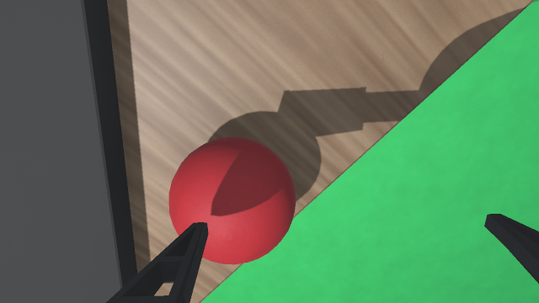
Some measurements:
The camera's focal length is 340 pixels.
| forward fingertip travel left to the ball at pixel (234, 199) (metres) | 0.01 |
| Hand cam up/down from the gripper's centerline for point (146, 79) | up |
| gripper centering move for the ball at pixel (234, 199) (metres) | 0.04 to the left, 0.00 up |
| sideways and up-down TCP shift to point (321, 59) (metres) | 0.00 to the left, 0.05 up |
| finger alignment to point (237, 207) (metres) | 0.04 to the left, 0.00 up |
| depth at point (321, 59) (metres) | 0.16 |
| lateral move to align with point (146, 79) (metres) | 0.08 to the left |
